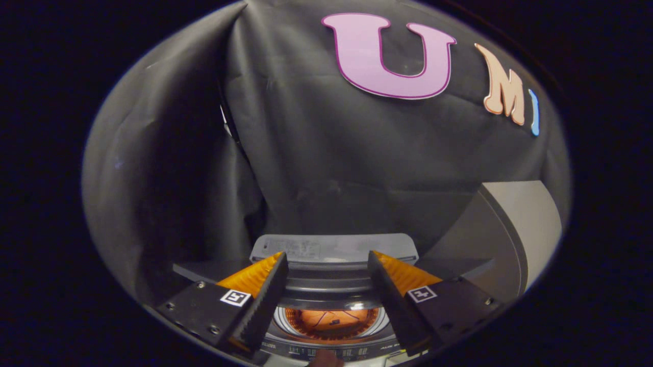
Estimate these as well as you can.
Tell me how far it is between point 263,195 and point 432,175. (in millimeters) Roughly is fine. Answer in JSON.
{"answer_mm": 464}
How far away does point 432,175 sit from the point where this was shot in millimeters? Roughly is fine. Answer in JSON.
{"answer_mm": 402}
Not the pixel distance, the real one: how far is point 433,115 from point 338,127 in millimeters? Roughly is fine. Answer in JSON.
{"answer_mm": 222}
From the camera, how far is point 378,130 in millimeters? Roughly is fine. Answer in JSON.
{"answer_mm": 340}
